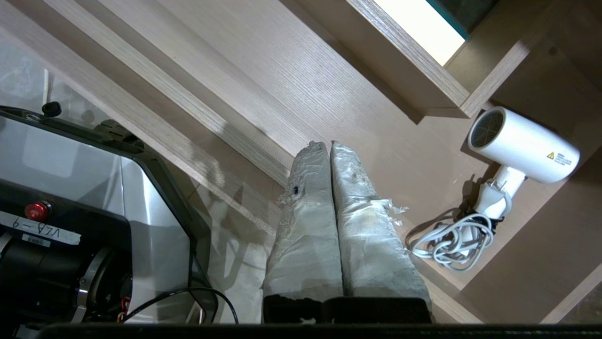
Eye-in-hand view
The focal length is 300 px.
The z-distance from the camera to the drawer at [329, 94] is 42 centimeters.
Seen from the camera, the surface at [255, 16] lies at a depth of 39 centimeters.
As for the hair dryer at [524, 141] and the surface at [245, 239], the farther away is the surface at [245, 239].
